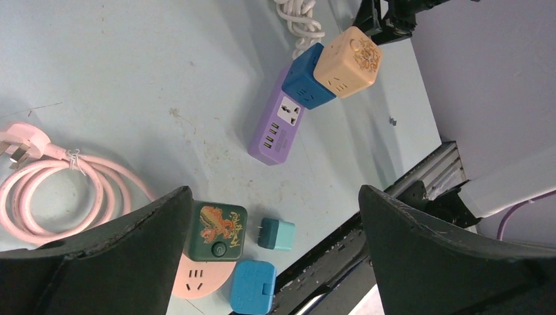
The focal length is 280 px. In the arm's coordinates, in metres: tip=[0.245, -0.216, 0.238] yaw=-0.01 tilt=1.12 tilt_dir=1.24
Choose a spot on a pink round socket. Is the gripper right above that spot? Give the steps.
Pink round socket: pixel (201, 277)
Going straight down, the gripper lands at: (172, 195)
Offset right in the picture ≈ 0.030 m
Offset up in the picture ≈ -0.093 m
Picture right, in the arm's axes = (cos(yaw), sin(yaw)) = (cos(-0.01), sin(-0.01)) = (1.000, -0.010)
Picture up, in the arm's axes = (-sin(yaw), cos(yaw)) = (0.010, 1.000)
Move = offset right * picture right + offset up * picture up = 0.030 * (1.000, -0.010) + (-0.093) * (0.010, 1.000) = (0.029, -0.093) m
New position = tip + move = (0.245, -0.216) + (0.029, -0.093) = (0.274, -0.309) m
Distance to move = sqrt(0.029^2 + (-0.093)^2) = 0.097 m
Lined up (within 0.02 m)? 0.097 >= 0.02, so no
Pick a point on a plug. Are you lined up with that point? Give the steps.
Plug: pixel (348, 65)
Going straight down, the gripper lands at: (172, 195)
Offset right in the picture ≈ 0.149 m
Offset up in the picture ≈ 0.145 m
Picture right, in the arm's axes = (cos(yaw), sin(yaw)) = (cos(-0.01), sin(-0.01)) = (1.000, -0.010)
Picture up, in the arm's axes = (-sin(yaw), cos(yaw)) = (0.010, 1.000)
Move = offset right * picture right + offset up * picture up = 0.149 * (1.000, -0.010) + 0.145 * (0.010, 1.000) = (0.150, 0.144) m
New position = tip + move = (0.245, -0.216) + (0.150, 0.144) = (0.395, -0.072) m
Distance to move = sqrt(0.150^2 + 0.144^2) = 0.208 m
Lined up (within 0.02 m)? 0.208 >= 0.02, so no
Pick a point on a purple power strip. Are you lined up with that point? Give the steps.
Purple power strip: pixel (280, 118)
Going straight down, the gripper lands at: (172, 195)
Offset right in the picture ≈ 0.136 m
Offset up in the picture ≈ 0.109 m
Picture right, in the arm's axes = (cos(yaw), sin(yaw)) = (cos(-0.01), sin(-0.01)) = (1.000, -0.010)
Picture up, in the arm's axes = (-sin(yaw), cos(yaw)) = (0.010, 1.000)
Move = offset right * picture right + offset up * picture up = 0.136 * (1.000, -0.010) + 0.109 * (0.010, 1.000) = (0.137, 0.108) m
New position = tip + move = (0.245, -0.216) + (0.137, 0.108) = (0.382, -0.108) m
Distance to move = sqrt(0.137^2 + 0.108^2) = 0.174 m
Lined up (within 0.02 m)? 0.174 >= 0.02, so no
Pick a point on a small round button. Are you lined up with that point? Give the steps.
Small round button: pixel (219, 247)
Going straight down, the gripper lands at: (172, 195)
Offset right in the picture ≈ 0.026 m
Offset up in the picture ≈ -0.051 m
Picture right, in the arm's axes = (cos(yaw), sin(yaw)) = (cos(-0.01), sin(-0.01)) = (1.000, -0.010)
Picture up, in the arm's axes = (-sin(yaw), cos(yaw)) = (0.010, 1.000)
Move = offset right * picture right + offset up * picture up = 0.026 * (1.000, -0.010) + (-0.051) * (0.010, 1.000) = (0.025, -0.051) m
New position = tip + move = (0.245, -0.216) + (0.025, -0.051) = (0.270, -0.267) m
Distance to move = sqrt(0.025^2 + (-0.051)^2) = 0.057 m
Lined up (within 0.02 m)? 0.057 >= 0.02, so no
